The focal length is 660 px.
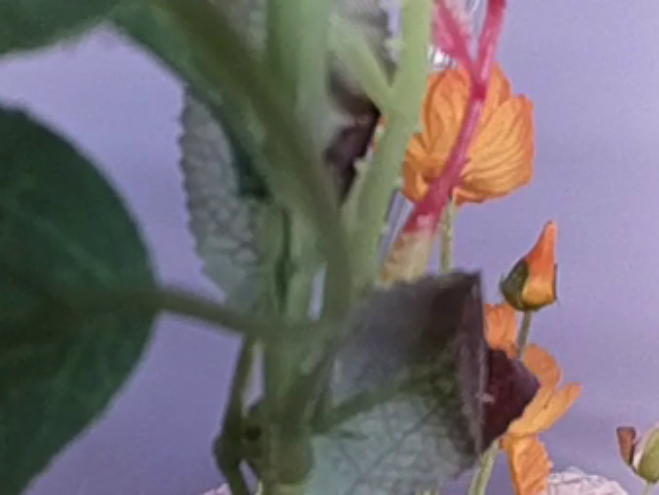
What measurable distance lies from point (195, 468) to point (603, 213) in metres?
0.467

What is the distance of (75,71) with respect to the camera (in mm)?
477

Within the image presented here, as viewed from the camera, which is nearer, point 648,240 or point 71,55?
point 648,240

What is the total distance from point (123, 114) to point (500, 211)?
0.303 m

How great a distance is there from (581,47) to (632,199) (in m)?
0.124

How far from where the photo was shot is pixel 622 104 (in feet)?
1.309

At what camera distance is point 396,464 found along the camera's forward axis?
7.6 cm

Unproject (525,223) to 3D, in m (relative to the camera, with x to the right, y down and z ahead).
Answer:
(0.140, -0.018, 0.461)

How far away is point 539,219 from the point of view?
0.450 m

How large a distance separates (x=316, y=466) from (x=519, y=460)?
0.462ft

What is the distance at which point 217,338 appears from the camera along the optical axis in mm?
609

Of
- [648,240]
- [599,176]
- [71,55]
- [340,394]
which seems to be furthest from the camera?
[71,55]

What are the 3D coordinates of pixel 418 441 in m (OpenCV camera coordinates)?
(0.011, 0.023, 0.076)

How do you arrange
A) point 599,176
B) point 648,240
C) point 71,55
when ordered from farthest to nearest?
point 71,55 → point 599,176 → point 648,240

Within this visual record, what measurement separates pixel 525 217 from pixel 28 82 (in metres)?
0.387

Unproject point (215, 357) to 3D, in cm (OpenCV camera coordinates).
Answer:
(-10.7, 10.4, 61.3)

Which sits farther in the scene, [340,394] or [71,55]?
[71,55]

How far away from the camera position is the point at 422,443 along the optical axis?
76mm

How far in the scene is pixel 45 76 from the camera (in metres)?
0.470

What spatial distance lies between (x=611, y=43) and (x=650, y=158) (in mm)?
92

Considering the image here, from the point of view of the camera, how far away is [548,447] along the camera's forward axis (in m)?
0.400

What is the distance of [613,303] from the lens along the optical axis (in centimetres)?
38.3
